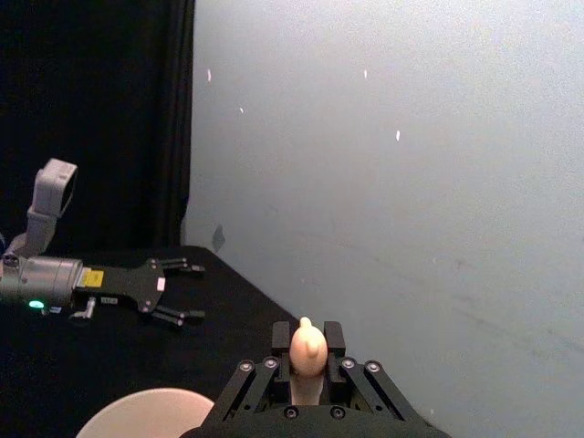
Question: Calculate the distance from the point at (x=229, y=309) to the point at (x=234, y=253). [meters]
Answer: Around 0.209 meters, point to point.

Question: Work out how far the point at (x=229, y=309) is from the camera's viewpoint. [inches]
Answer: Looks like 26.6 inches.

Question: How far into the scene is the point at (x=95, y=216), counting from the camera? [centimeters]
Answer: 96.3 centimeters from the camera.

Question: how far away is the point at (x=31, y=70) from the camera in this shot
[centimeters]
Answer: 80.4 centimeters, roughly.

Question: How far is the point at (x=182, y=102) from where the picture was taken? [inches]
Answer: It's roughly 39.2 inches from the lens.

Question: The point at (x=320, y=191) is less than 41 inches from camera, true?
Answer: yes

